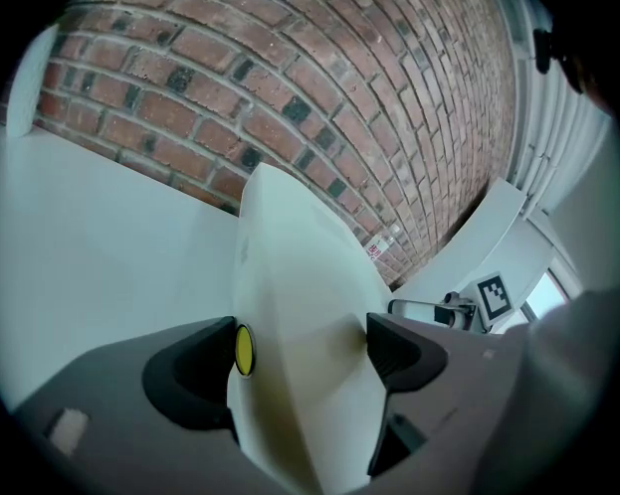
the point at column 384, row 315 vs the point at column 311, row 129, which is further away point at column 311, row 129
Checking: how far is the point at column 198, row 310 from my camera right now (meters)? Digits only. 0.150
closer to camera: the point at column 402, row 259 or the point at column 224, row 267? point at column 224, row 267
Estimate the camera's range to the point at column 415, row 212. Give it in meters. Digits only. 0.535
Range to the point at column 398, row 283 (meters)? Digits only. 1.117
